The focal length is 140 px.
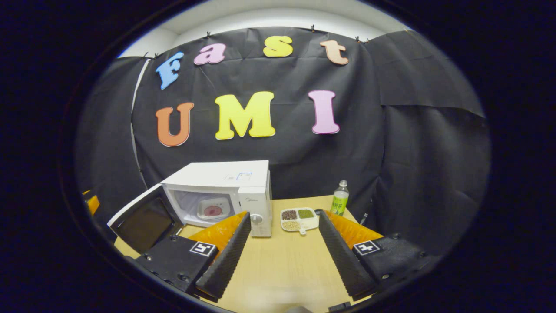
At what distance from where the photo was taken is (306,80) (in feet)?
2.15

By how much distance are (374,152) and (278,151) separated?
2.096ft

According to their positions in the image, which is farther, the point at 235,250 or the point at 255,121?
the point at 255,121

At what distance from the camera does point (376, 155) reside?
2.550 feet

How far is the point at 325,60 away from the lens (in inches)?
23.65

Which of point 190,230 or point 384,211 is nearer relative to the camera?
point 190,230

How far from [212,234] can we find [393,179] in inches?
39.36

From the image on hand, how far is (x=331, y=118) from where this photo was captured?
707 millimetres

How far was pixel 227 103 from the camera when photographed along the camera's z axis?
2.245 ft

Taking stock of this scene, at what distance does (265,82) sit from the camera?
661 millimetres

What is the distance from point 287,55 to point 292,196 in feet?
3.28

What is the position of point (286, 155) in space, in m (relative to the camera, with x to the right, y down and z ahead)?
(0.037, -0.027, 0.761)

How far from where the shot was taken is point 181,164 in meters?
0.73

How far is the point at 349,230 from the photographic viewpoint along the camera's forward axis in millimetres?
91

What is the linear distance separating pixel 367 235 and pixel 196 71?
1052 mm

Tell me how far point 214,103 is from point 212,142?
10.20 inches

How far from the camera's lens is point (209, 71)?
59.9cm

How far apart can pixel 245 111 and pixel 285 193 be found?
0.60 meters

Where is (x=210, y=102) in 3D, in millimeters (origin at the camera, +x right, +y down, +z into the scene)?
(-403, -378, 668)

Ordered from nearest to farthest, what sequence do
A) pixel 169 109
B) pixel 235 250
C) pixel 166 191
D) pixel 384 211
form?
pixel 235 250, pixel 166 191, pixel 169 109, pixel 384 211

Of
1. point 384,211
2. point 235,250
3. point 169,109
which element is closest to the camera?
point 235,250

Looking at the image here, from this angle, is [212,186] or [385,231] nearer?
[212,186]

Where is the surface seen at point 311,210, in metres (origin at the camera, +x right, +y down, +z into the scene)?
(0.142, 0.259, 0.580)
